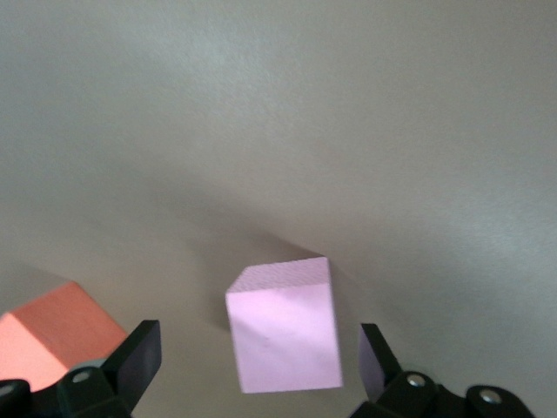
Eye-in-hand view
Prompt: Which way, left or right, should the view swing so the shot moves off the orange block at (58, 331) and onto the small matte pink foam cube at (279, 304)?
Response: Right.

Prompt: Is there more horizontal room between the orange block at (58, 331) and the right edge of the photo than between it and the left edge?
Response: Yes.

